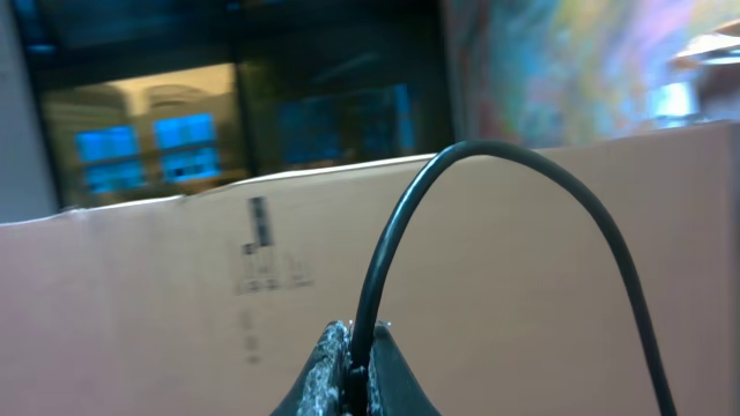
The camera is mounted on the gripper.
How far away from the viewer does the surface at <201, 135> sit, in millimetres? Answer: It's about 2470 mm away.
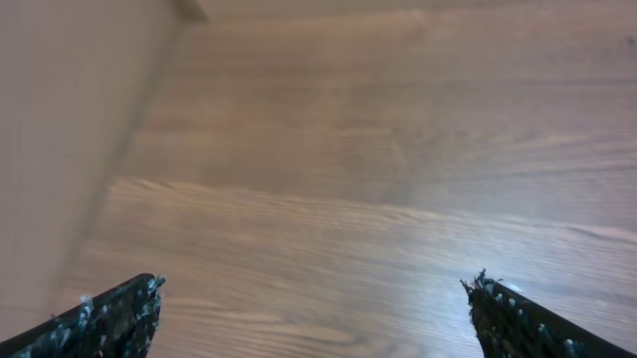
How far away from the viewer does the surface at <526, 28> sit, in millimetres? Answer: It's about 499 mm away.
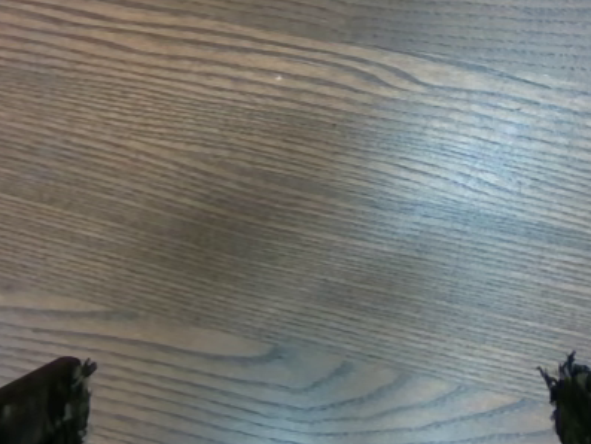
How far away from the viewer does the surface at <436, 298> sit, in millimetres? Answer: It's about 248 mm away.
